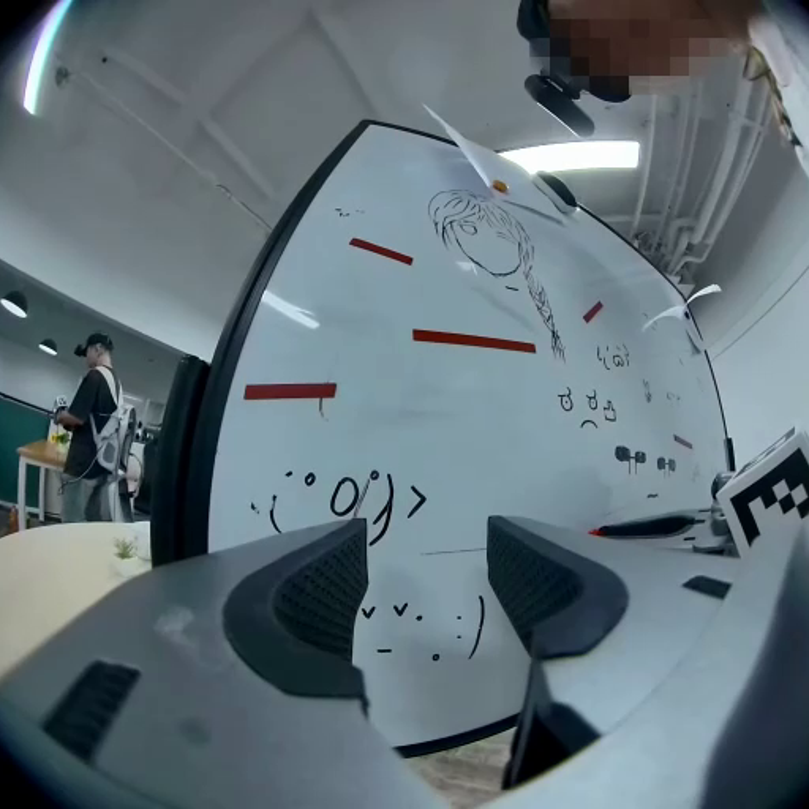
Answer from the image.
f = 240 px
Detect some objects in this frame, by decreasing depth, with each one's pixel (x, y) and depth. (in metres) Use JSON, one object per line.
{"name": "whiteboard", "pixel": [427, 356], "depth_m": 0.188}
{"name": "ceiling light", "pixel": [302, 316], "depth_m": 0.166}
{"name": "red tape strip", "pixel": [261, 391], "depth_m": 0.143}

